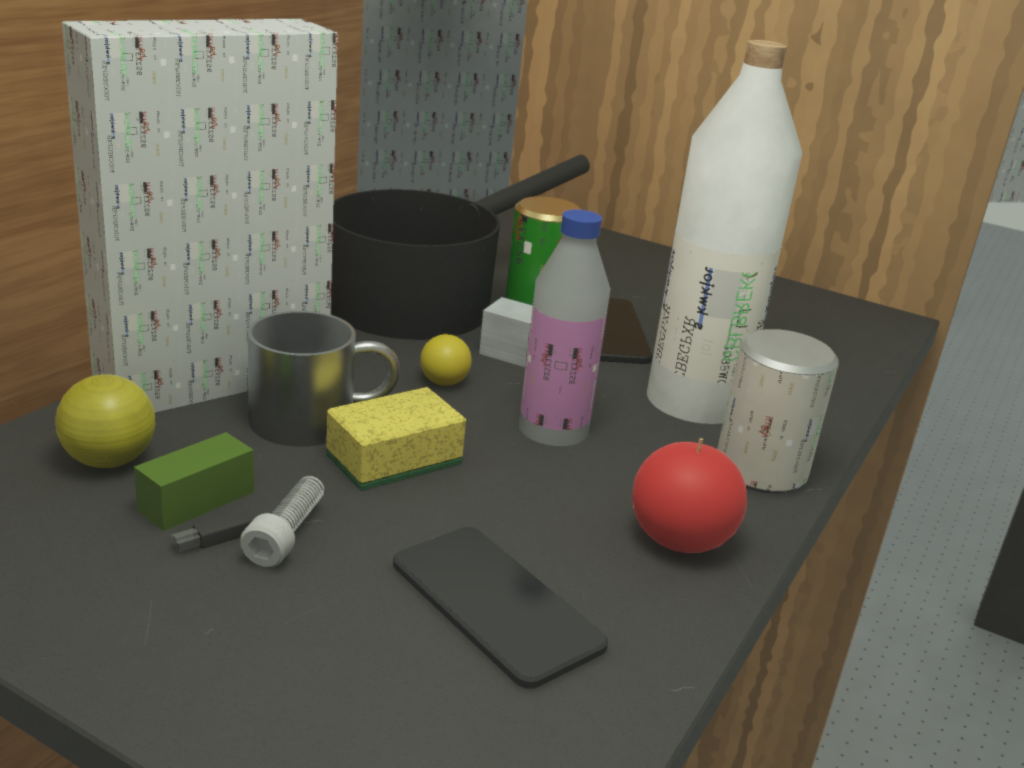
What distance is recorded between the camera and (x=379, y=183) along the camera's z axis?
420.7cm

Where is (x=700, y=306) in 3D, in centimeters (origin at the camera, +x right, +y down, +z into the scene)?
(15.5, -6.4, 88.1)

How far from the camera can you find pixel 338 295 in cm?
102.8

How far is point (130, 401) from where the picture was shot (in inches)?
29.40

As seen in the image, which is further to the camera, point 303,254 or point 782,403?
point 303,254

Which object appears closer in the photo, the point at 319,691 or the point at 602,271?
the point at 319,691

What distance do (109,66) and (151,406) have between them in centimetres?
23.4

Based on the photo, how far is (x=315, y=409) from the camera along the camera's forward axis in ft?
2.670

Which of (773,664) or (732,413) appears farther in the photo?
(773,664)

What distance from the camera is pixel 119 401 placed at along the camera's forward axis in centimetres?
74.1

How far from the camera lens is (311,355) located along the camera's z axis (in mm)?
792

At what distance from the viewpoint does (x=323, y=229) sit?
873 millimetres

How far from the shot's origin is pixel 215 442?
75.1 cm

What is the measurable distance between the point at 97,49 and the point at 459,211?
18.35 inches

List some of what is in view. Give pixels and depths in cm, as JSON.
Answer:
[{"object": "bolt", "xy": [280, 525], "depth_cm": 68.3}, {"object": "phone", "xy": [501, 606], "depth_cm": 66.5}]

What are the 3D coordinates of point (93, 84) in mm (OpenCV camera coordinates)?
(-279, -200, 715)

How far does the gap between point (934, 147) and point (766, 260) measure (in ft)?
1.306

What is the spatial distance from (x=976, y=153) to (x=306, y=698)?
35.56 inches
